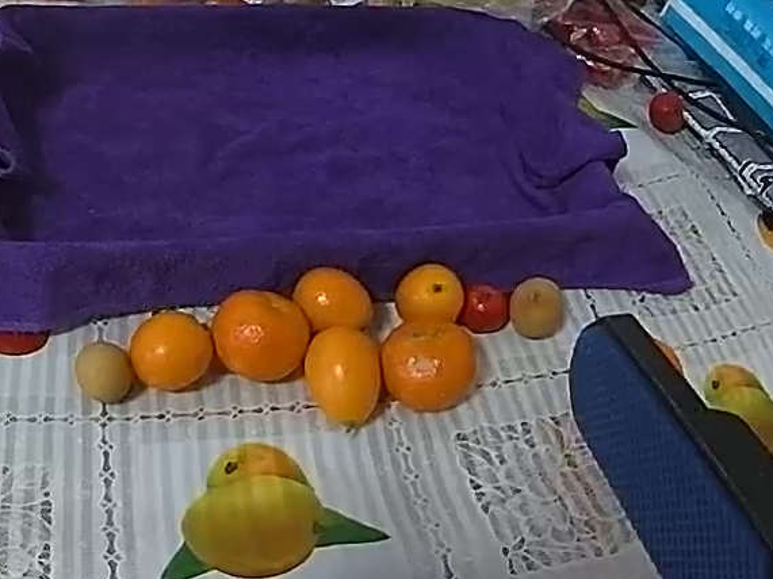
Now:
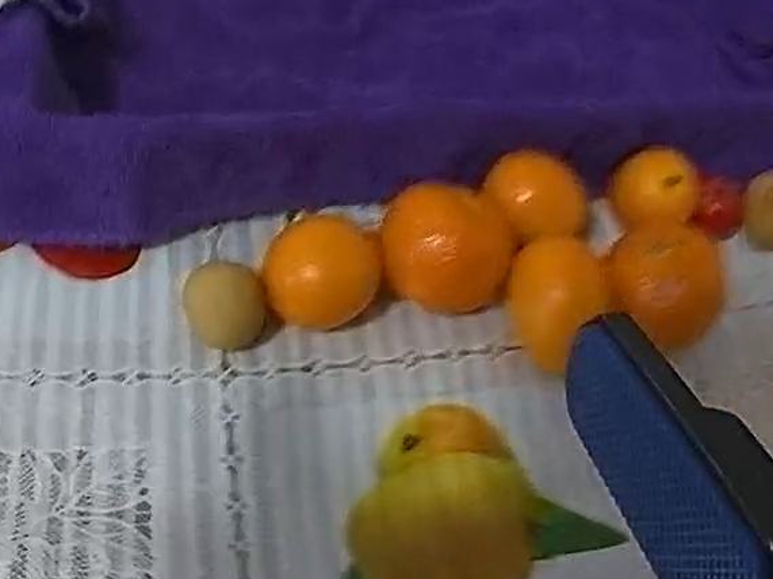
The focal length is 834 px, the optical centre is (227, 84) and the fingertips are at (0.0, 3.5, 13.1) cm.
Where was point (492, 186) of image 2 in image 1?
[299, 292]
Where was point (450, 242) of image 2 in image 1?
[259, 331]
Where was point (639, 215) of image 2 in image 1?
[413, 313]
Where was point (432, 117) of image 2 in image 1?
[262, 243]
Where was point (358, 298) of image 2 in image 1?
[194, 369]
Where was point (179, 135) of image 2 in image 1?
[74, 257]
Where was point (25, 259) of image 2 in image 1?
out of view
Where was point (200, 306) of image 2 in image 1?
[87, 373]
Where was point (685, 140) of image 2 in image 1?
[462, 256]
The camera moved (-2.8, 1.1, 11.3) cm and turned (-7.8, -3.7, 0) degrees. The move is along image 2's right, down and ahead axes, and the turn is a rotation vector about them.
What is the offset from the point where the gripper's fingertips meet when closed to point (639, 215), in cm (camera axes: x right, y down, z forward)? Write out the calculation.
Match in image 1: (413, 313)
Lens distortion: too large to triangulate
Depth by eye: about 24.7 cm
Right of the camera: about 13.5 cm
Down from the camera: about 4.3 cm
From the fingertips = (right, down, depth) - fingertips = (13.5, 4.3, 24.7) - (0.0, 3.5, 13.1) = (13.5, 0.8, 11.6) cm
Would closing now pinch that exact spot? no
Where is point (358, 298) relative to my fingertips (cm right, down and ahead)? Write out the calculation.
Match in image 1: (194, 369)
Lens distortion: small
Without the rotation = (194, 369) rotated by (7.8, 3.7, 0) degrees = (248, 247)
Disparity in x = 248 - 358 = -110 px
Pixels from centre = 248 - 227 = 21 px
Depth = (focal length * move right - pixels from centre * move ahead) / disparity = (834 * (-2.8) - 21 * 11.3) / (-110) = (-2335.2 - 237.3) / (-110) = -2572.5 / (-110) = 23.4 cm
Right of the camera: about 3.8 cm
Down from the camera: about 6.2 cm
From the fingertips = (right, down, depth) - fingertips = (3.8, 6.2, 23.4) - (0.0, 3.5, 13.1) = (3.8, 2.7, 10.3) cm
Would closing now pinch that exact spot? no
